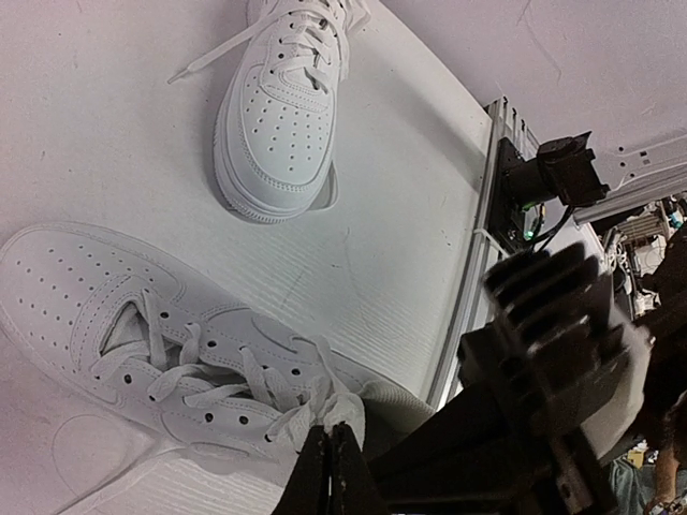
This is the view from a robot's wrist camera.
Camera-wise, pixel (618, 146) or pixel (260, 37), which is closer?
pixel (260, 37)
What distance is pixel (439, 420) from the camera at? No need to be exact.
12 cm
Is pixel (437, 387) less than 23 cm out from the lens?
no
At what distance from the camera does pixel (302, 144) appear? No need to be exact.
24 cm
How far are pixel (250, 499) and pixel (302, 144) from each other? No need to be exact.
25 cm
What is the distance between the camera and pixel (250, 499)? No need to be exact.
21 cm
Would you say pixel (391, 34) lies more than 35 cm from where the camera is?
yes
